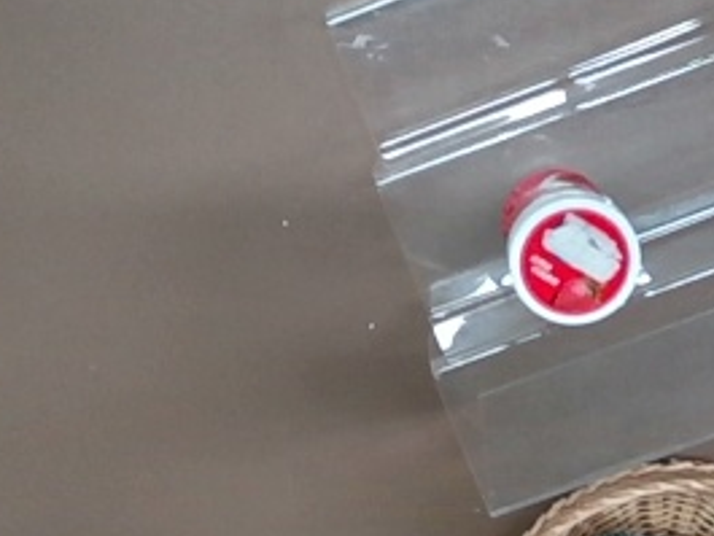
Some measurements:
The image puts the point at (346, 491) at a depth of 0.638 m.
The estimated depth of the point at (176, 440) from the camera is 0.642 m.
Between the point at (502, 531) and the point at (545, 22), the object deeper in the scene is the point at (502, 531).
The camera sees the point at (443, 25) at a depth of 0.559 m.
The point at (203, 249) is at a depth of 0.611 m.
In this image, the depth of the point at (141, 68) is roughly 0.589 m.
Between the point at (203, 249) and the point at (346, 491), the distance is 0.165 m.
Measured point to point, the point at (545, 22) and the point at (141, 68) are 0.217 m apart.
